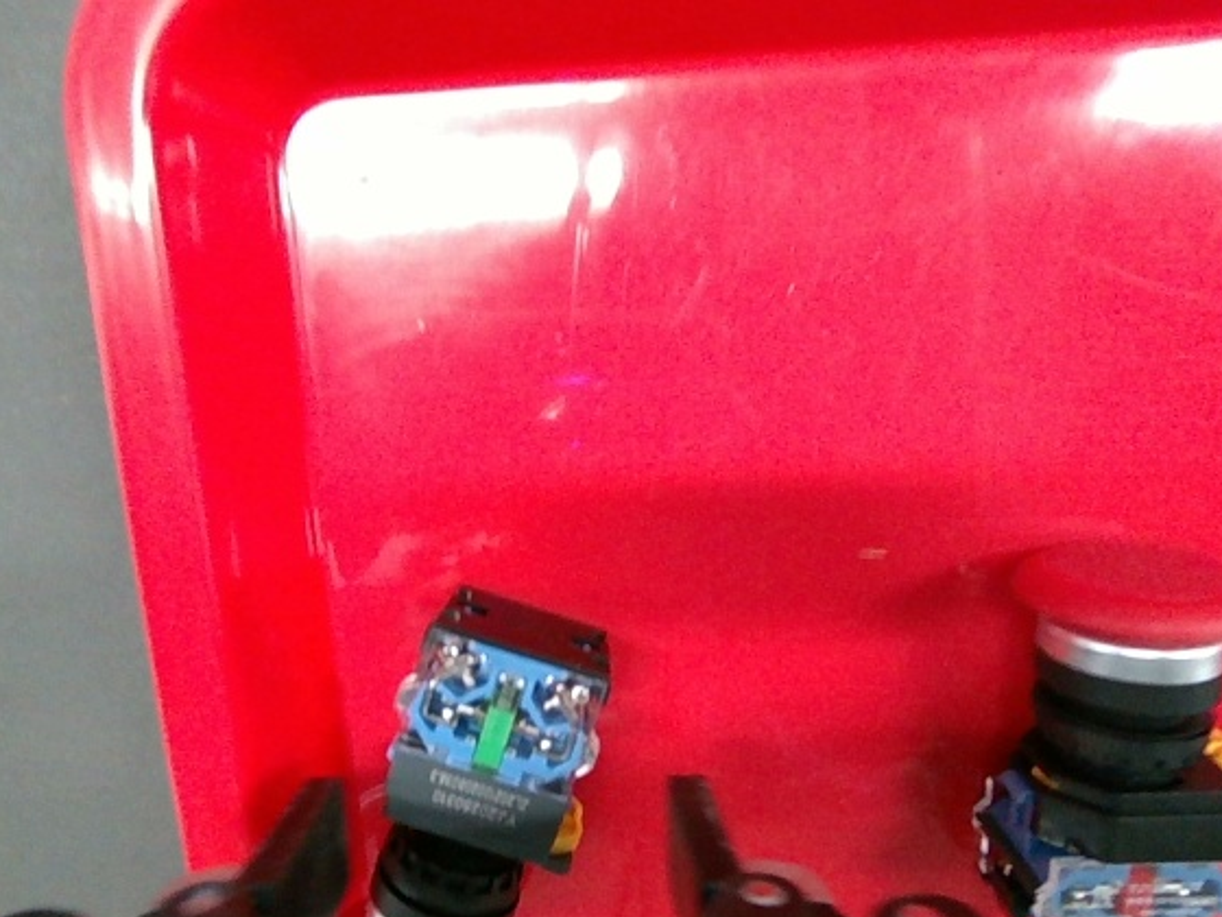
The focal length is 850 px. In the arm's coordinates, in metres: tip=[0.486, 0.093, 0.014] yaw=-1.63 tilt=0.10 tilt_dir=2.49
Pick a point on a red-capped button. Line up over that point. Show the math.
Red-capped button: at (1144, 594)
Where the gripper would land: (508, 853)
Error right in the image ≈ 0.112 m
Error up in the image ≈ 0.053 m
Image right, in the arm's axes = (cos(yaw), sin(yaw)) = (cos(-1.63), sin(-1.63)) = (-0.059, -0.998)
Image up, in the arm's axes = (-sin(yaw), cos(yaw)) = (0.998, -0.059)
Move = error right × image right + error up × image up = 0.112 × (-0.059, -0.998) + 0.053 × (0.998, -0.059) = (0.046, -0.115) m
Goal = tip + move = (0.486, 0.093) + (0.046, -0.115) = (0.532, -0.022) m
Distance to move = √(0.046² + (-0.115)²) = 0.124 m
Lined up to begin with (within 0.02 m)? 0.124 ≥ 0.02, so no
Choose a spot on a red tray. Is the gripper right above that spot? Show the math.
Red tray: at (708, 328)
Where the gripper would land: (508, 853)
Error right in the image ≈ 0.039 m
Error up in the image ≈ 0.099 m
Image right, in the arm's axes = (cos(yaw), sin(yaw)) = (cos(-1.63), sin(-1.63)) = (-0.059, -0.998)
Image up, in the arm's axes = (-sin(yaw), cos(yaw)) = (0.998, -0.059)
Move = error right × image right + error up × image up = 0.039 × (-0.059, -0.998) + 0.099 × (0.998, -0.059) = (0.097, -0.045) m
Goal = tip + move = (0.486, 0.093) + (0.097, -0.045) = (0.583, 0.048) m
Distance to move = √(0.097² + (-0.045)²) = 0.107 m
Lined up (within 0.02 m)? 0.107 ≥ 0.02, so no
